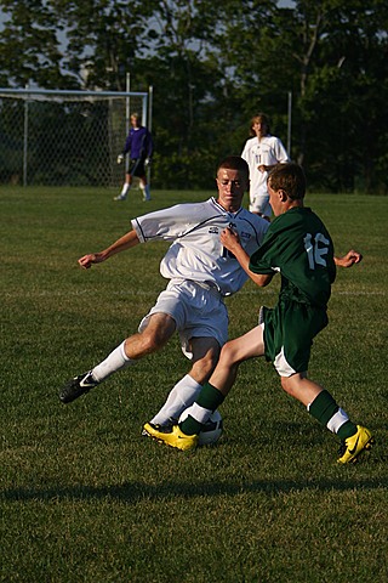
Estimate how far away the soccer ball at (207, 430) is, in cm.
1109.4
